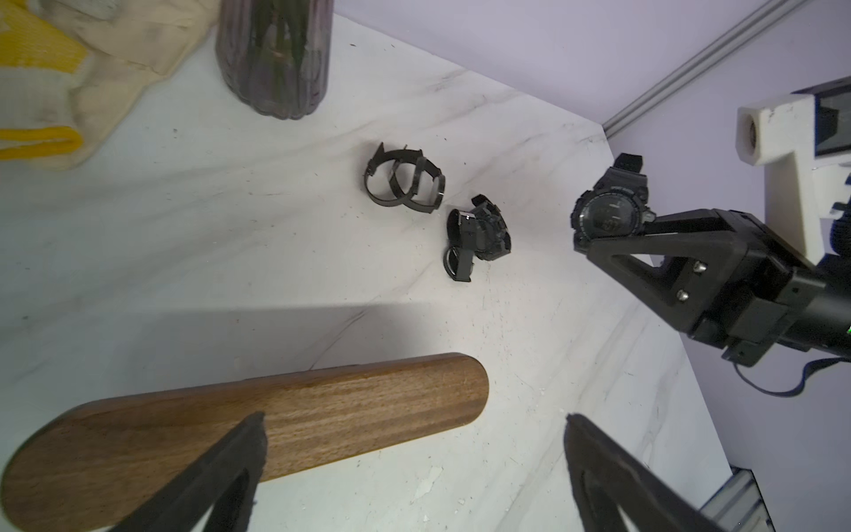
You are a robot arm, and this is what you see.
How much approach distance remains between the fingertips and the bulky watch located at column 479, row 236 (centimetres)? A rough figure will do. Don't use digits.

Twenty-eight centimetres

How should the TCP move, along its own three axes, to reach the black digital watch located at column 608, row 213 (centimetres)? A rough figure will do. Don't use digits.

Fourteen centimetres right, two centimetres up and fifteen centimetres forward

Relative to the gripper, how far over to the left or right is the bulky watch located at column 479, row 236 (centimetres)? A rough figure will do. Don't use digits.

Eight centimetres right

